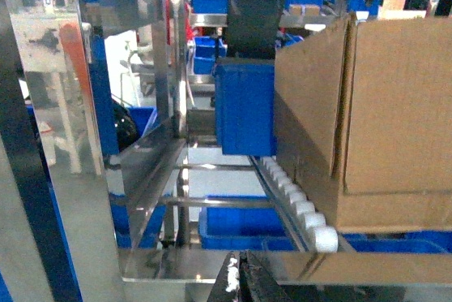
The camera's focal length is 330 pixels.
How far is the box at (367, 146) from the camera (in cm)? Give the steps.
Actual size ≈ 19.7 cm
Endpoints: (367, 23), (367, 232)
Size in the image = 232 − 23 = 209 px
Distance = focal length × actual size / size in the image = 330 × 19.7 / 209 = 31.1 cm
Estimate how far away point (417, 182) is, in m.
0.31
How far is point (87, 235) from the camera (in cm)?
23.7
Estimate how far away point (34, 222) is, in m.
0.24
